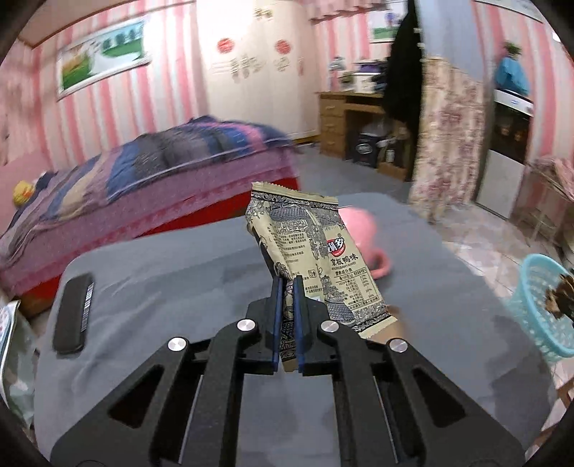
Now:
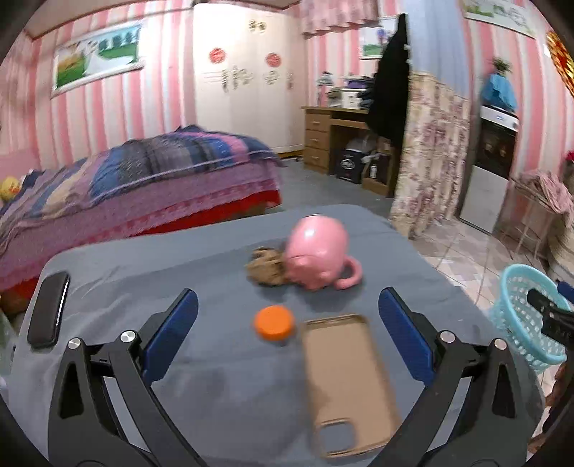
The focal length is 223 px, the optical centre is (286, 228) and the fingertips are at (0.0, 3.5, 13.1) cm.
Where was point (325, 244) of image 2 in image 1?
[357, 236]
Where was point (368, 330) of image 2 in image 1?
[401, 321]
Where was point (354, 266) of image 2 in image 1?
[384, 257]
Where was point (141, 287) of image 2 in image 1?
[171, 286]
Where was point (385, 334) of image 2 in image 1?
[416, 324]
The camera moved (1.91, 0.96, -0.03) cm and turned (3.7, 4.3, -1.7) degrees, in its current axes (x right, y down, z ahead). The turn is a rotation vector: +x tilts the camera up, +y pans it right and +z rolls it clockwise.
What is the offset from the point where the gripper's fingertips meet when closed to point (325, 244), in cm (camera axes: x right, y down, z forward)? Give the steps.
Same point in image 1: (357, 236)
Lens distortion: too large to triangulate
Estimated depth ≈ 25.3 cm
Right of the camera = (x - centre x) * depth / focal length = (325 - 286) * 25.3 / 223 = 4.4 cm
Down from the camera = (y - centre y) * depth / focal length = (244 - 228) * 25.3 / 223 = 1.8 cm
From the fingertips = (right, down, depth) - fingertips = (4.4, 1.8, 25.3) - (0.0, 3.5, 13.1) = (4.4, -1.7, 12.2) cm
If I closed now, would that point be between the fingertips? no
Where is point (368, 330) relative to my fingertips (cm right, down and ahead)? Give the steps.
Same point in image 1: (401, 321)
Lens distortion: too large to triangulate
Estimated depth ≈ 20.8 cm
Right of the camera ≈ 8.7 cm
Down from the camera ≈ 10.8 cm
From the fingertips = (right, down, depth) - fingertips = (8.7, 10.8, 20.8) - (0.0, 3.5, 13.1) = (8.7, 7.3, 7.7) cm
If I closed now, would that point be between the fingertips? no
